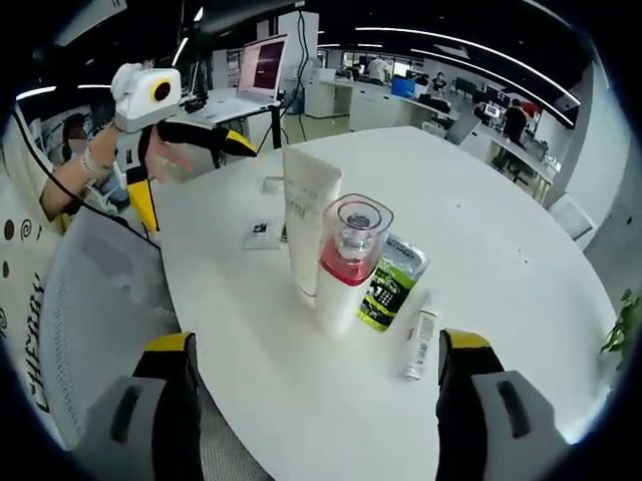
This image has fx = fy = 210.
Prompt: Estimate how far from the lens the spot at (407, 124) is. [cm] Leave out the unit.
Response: 226

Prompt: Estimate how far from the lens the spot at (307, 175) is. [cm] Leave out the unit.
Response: 14

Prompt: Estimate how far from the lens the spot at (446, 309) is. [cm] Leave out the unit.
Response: 26

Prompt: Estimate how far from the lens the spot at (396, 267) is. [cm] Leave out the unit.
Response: 30

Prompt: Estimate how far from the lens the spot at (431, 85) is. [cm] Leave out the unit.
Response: 362

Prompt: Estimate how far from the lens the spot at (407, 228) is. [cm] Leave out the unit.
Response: 37

